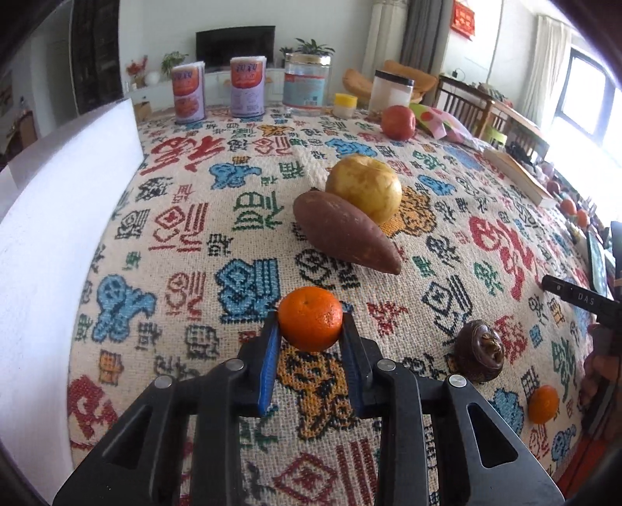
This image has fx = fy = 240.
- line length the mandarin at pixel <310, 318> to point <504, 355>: 139 mm
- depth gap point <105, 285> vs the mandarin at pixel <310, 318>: 43 mm
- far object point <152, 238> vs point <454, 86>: point <454, 86>
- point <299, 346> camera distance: 104 mm
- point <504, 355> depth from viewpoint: 112 mm
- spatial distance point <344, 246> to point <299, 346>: 79 mm
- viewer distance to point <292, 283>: 164 mm
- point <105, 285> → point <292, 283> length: 154 mm
